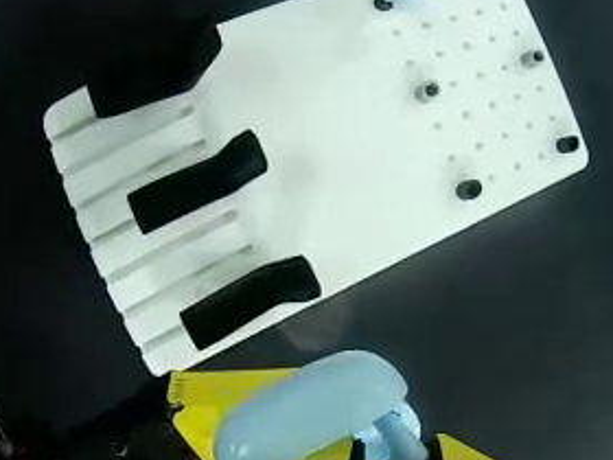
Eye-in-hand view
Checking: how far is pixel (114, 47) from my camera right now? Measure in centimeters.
22.9 cm.

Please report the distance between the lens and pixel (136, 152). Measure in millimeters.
226 mm.

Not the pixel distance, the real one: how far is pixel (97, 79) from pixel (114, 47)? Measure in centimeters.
4.1 cm.

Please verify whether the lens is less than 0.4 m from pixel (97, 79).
Yes.

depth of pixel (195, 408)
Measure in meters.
0.110 m.

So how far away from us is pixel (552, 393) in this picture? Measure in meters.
0.269 m.

